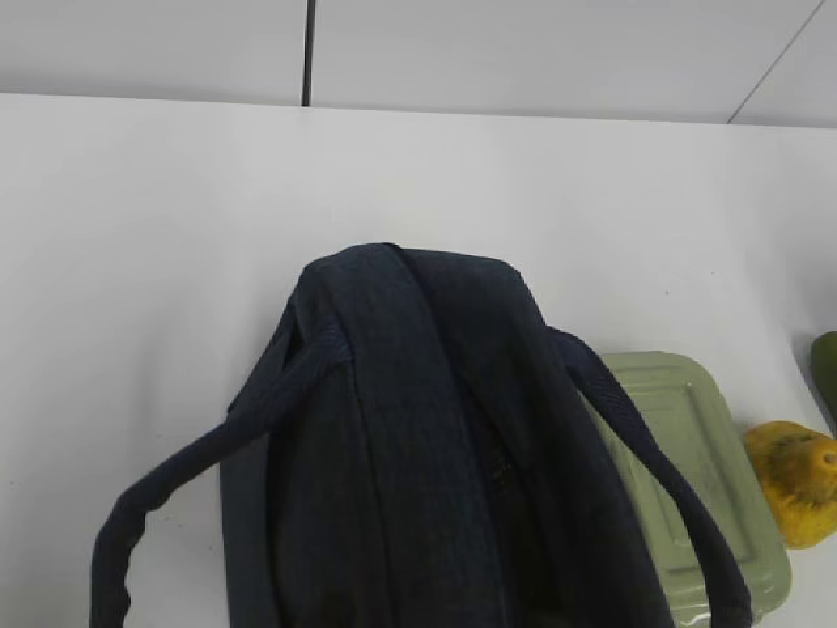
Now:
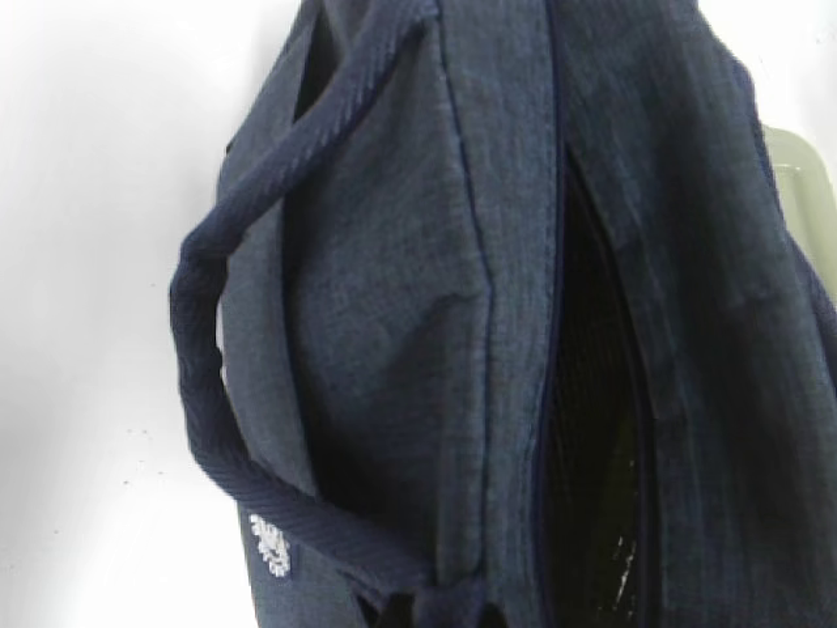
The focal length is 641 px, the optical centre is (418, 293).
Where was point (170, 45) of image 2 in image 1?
[198, 309]
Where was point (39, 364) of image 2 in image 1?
[78, 581]
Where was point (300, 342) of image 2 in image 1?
[276, 539]
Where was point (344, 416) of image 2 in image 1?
[305, 594]
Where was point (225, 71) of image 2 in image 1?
[239, 324]
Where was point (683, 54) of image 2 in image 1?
[519, 322]
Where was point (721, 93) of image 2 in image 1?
[545, 345]
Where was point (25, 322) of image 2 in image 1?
[69, 544]
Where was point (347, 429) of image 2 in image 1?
[307, 604]
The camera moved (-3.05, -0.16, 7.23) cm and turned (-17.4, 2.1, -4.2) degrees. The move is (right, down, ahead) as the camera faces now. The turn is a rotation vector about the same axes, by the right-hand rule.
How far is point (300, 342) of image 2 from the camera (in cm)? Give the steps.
In image 1: (276, 539)
Lens distortion: small
With the camera's turn undone = (276, 539) rotated by (17.4, -2.1, 4.2) degrees = (251, 324)
Parallax in x = 251 - 300 = -49 px
Pixels from centre = 251 - 418 = -167 px
Depth = (focal length * move right - pixels from centre * move ahead) / parallax = (641 * (-3.05) - (-167) * 7.23) / (-49) = (-1955.05 - (-1207.41)) / (-49) = -747.64 / (-49) = 15.3 cm
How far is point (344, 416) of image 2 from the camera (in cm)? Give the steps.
In image 1: (305, 594)
Lens distortion: small
With the camera's turn undone = (305, 594) rotated by (17.4, -2.1, 4.2) degrees = (278, 373)
Parallax in x = 278 - 344 = -66 px
Pixels from centre = 278 - 418 = -140 px
Depth = (focal length * move right - pixels from centre * move ahead) / parallax = (641 * (-3.05) - (-140) * 7.23) / (-66) = (-1955.05 - (-1012.2)) / (-66) = -942.85 / (-66) = 14.3 cm
